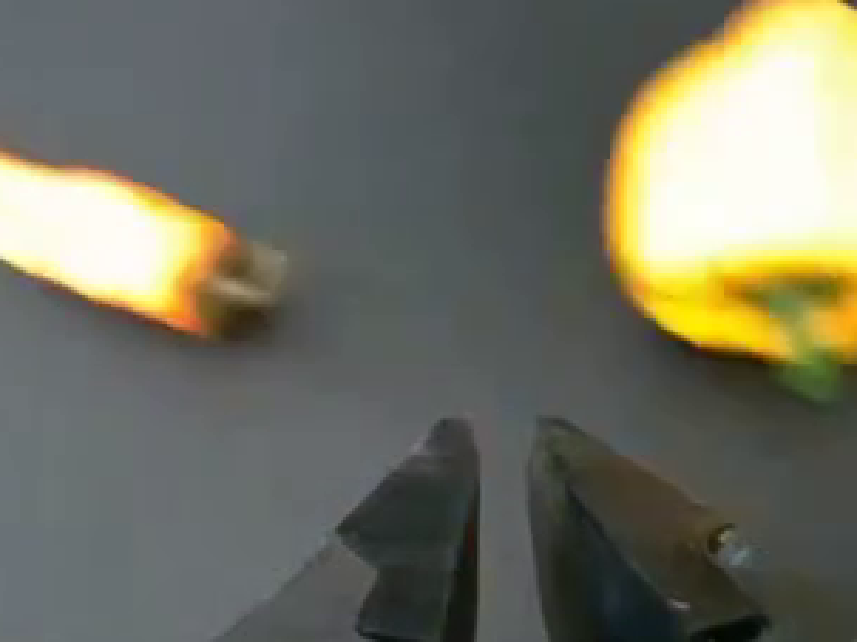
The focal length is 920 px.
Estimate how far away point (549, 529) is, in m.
0.09
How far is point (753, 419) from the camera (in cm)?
24.1
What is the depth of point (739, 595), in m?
0.07
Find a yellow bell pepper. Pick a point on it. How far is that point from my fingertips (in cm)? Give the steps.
Where the fingertips would meet: pixel (498, 476), depth ~ 11.0 cm
Yellow bell pepper: pixel (793, 211), depth ~ 18.1 cm
Forward = object depth - fingertip depth = 18.1 - 11.0 = 7.1 cm
Right of the fingertips ~ 6.5 cm
Down from the fingertips ~ -4.0 cm
Straight-line distance = sqrt(forward**2 + right**2 + down**2) = sqrt(7.1**2 + 6.5**2 + (-4.0)**2) = 10.4 cm
